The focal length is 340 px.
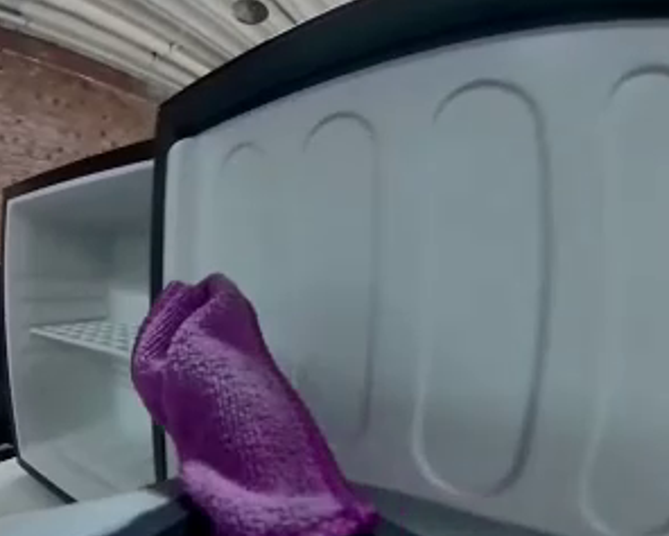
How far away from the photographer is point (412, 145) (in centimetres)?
12.9

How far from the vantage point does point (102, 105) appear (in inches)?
71.02

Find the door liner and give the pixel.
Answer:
[595,306]

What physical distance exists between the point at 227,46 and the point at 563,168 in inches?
114.37

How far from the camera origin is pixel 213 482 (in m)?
0.07

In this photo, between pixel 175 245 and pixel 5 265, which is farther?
pixel 5 265

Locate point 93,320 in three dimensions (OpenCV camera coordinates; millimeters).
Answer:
(-420, 85, 501)

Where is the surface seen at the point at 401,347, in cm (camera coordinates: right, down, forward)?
(2.5, 2.9, 12.5)

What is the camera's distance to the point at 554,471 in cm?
9.2

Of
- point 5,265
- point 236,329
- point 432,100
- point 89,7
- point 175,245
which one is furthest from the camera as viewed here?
point 89,7

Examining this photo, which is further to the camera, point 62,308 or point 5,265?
point 62,308

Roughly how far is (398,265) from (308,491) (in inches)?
3.27

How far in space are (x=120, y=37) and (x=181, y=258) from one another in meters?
2.26

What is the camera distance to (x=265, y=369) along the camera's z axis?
9.3 centimetres

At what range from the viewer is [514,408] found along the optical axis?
102 mm

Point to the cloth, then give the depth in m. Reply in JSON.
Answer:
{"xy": [238, 487], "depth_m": 0.073}

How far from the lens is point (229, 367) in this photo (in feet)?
0.29

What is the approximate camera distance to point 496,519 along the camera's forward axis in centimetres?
9.8

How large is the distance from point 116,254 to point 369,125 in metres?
0.58
